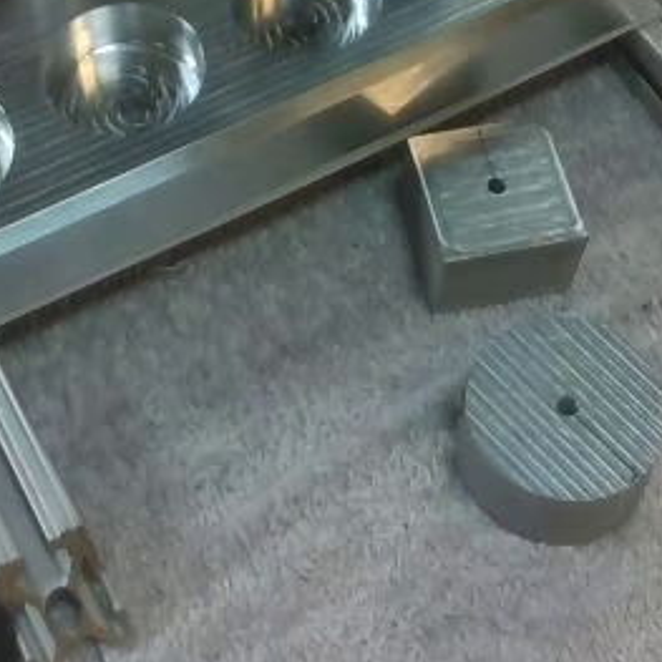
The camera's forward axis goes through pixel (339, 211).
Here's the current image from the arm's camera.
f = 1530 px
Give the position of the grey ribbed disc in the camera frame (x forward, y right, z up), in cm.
36.4, 5.3, -5.2

